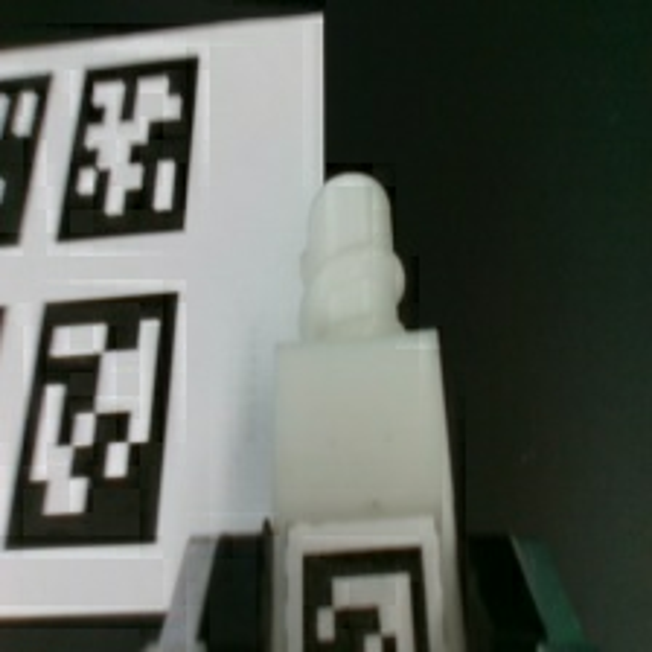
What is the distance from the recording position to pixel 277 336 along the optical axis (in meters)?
0.15

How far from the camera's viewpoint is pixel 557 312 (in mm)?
143

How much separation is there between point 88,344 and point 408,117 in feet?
0.39

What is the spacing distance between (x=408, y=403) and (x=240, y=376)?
0.08 m

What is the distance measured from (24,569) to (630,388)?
0.589ft

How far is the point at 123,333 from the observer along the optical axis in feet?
0.50

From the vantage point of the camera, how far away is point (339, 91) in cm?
17.4

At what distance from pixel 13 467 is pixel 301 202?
0.336 feet

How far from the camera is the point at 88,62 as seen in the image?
187 mm

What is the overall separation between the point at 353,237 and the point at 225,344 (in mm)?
68

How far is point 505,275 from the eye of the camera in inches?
5.83

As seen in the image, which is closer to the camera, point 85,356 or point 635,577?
point 635,577

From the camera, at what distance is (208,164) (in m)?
0.17

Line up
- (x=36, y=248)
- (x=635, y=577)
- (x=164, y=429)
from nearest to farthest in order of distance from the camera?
(x=635, y=577) → (x=164, y=429) → (x=36, y=248)

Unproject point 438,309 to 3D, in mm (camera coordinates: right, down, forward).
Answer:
(34, -2, 147)

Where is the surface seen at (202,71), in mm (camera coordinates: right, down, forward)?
(-51, -55, 182)

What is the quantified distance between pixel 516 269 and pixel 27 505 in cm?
15.7

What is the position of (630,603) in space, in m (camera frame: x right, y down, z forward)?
(0.079, 0.042, 0.121)

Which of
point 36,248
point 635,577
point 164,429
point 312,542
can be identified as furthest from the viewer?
point 36,248

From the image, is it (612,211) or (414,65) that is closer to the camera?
(612,211)

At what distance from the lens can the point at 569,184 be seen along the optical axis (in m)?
0.15

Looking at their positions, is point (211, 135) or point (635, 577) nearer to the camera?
point (635, 577)

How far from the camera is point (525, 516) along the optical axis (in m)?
0.13
